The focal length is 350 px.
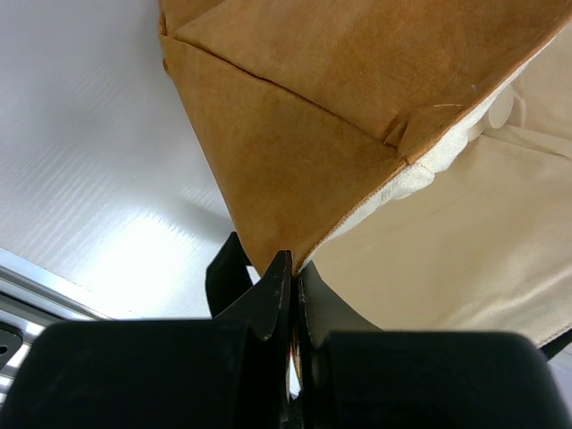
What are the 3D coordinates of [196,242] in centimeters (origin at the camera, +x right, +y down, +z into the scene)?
(-9.4, 2.7, 34.6)

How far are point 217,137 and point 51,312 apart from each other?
0.23 meters

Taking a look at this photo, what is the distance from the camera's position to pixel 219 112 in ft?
0.66

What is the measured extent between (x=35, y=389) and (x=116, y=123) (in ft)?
0.94

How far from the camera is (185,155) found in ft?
1.03

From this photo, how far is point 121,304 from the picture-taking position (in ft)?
1.06

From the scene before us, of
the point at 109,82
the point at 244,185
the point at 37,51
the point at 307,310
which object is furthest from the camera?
the point at 109,82

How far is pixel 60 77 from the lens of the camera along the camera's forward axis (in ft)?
0.82

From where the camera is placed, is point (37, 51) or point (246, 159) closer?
point (246, 159)

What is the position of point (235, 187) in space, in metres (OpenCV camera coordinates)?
(-0.029, -0.014, 0.181)

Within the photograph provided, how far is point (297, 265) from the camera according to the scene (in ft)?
0.40

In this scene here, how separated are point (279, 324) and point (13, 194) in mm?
272

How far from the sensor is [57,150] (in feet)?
0.86

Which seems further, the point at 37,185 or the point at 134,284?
the point at 134,284

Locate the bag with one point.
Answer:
(295,134)

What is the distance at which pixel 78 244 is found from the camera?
28.8 cm

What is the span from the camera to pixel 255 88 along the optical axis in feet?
0.63
